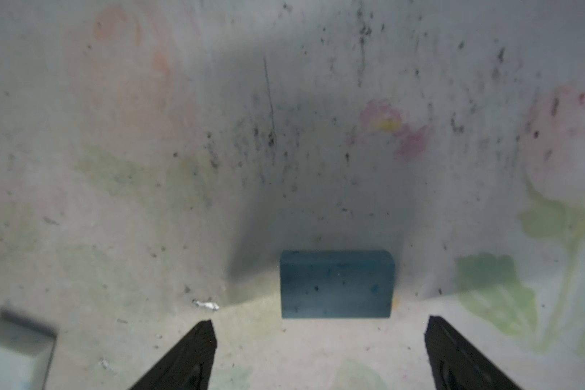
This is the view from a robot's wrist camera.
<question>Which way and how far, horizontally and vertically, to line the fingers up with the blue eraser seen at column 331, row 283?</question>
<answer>Right by 0.007 meters, up by 0.013 meters</answer>
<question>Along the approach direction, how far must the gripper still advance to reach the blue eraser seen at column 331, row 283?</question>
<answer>0.009 meters</answer>
